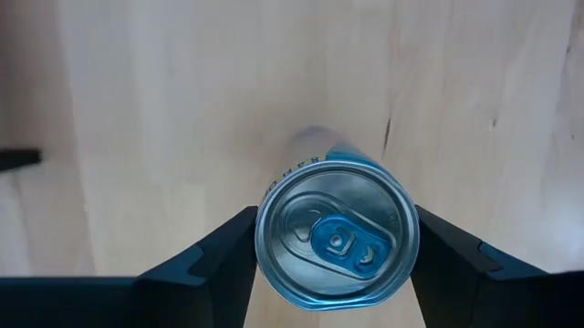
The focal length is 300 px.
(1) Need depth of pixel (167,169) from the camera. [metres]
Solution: 0.227 metres
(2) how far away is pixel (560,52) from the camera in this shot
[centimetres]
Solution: 22.8 centimetres
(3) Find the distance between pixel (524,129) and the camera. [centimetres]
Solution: 23.9 centimetres
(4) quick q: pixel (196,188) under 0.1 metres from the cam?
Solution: no
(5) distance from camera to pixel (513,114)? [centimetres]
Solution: 23.6 centimetres
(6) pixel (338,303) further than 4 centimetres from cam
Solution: yes
